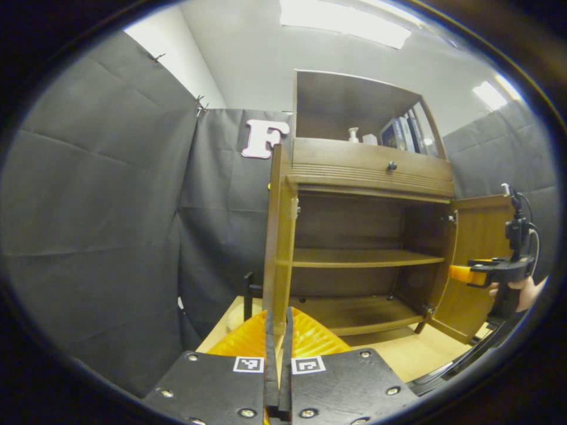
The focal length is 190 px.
distance from camera to the surface at column 203, row 284 ... 84.9cm
distance from camera to the surface at column 190, row 131 ... 90.2cm
distance from camera to the surface at column 234, row 259 ... 89.0cm
distance from camera to the surface at column 169, row 261 ... 71.7cm
distance from camera to the surface at column 132, row 284 ... 46.1cm
distance from camera to the surface at column 127, row 304 ... 40.4cm
the surface at column 169, row 261 to the surface at column 127, row 304 straight line ... 33.1cm
